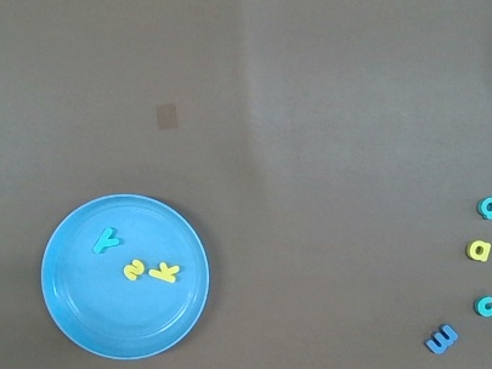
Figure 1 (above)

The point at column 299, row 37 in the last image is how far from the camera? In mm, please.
About 578mm from the camera.
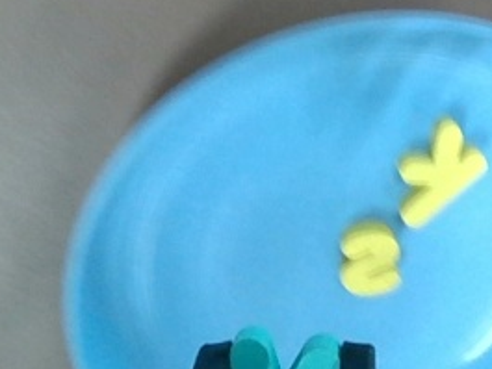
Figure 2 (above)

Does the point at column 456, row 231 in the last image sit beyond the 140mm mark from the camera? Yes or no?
yes
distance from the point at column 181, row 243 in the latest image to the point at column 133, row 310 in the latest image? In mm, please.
Approximately 28mm.
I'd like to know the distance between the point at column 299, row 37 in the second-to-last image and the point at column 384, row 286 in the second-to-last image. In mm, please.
~323mm
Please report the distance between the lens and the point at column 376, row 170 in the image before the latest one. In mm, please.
588mm.
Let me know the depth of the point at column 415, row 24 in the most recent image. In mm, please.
It's roughly 189mm from the lens.
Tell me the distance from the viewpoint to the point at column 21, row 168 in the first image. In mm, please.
Close to 558mm.
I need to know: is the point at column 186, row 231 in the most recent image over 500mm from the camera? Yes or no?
no
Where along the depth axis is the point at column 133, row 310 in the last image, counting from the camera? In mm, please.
About 246mm from the camera.
